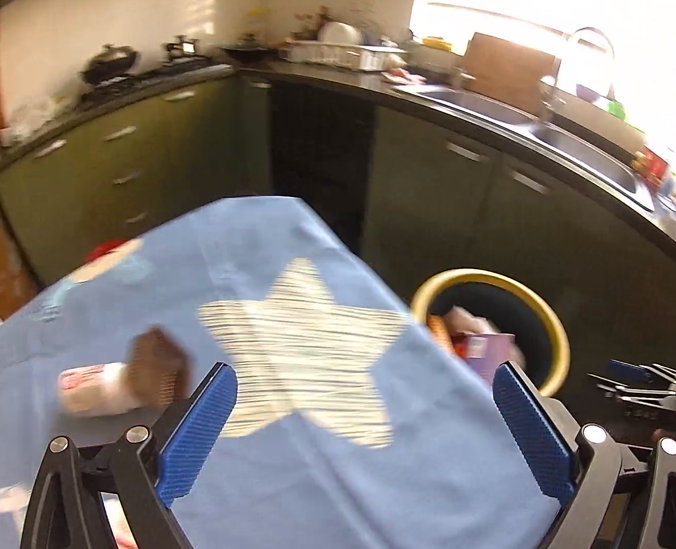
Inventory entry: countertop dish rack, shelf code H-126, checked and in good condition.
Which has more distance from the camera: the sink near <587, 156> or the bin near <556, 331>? The sink, it's more distant.
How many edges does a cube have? A cube has 12 edges.
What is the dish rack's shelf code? The dish rack's shelf code is H-126.
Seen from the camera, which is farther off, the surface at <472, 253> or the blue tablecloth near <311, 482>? The surface at <472, 253> is deeper.
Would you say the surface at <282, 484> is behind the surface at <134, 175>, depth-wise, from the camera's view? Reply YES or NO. NO
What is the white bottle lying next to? A brown object
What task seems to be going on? Clearing items off a table
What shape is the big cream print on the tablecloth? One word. Star
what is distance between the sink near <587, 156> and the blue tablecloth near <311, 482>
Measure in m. roughly 1.056 m
